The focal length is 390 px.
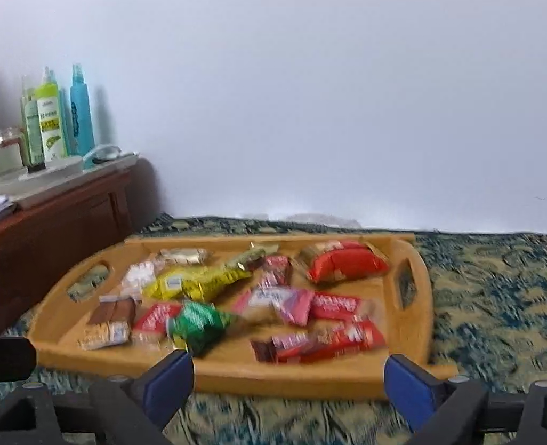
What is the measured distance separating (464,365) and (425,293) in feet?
0.212

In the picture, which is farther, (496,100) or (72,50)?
(72,50)

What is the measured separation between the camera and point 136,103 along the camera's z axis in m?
0.716

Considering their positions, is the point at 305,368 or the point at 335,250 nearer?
the point at 305,368

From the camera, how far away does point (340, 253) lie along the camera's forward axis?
0.375 m

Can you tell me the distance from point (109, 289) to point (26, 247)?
0.166 metres

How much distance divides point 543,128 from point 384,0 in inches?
12.55

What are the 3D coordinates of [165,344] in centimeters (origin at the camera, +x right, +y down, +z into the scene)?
(-9.0, 9.9, 30.9)

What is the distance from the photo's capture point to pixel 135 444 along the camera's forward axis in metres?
0.060

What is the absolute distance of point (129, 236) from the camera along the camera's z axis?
0.690m

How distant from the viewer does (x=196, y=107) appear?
682mm

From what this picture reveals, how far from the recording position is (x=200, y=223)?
0.659 metres

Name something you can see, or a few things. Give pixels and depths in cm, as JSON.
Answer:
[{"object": "green pack", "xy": [201, 324], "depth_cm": 28.7}]

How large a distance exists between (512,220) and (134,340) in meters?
0.581

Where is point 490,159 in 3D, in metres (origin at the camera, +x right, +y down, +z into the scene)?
(0.339, -0.107, 0.558)

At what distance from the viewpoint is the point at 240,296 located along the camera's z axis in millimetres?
344

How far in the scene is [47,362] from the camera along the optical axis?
28.9 centimetres
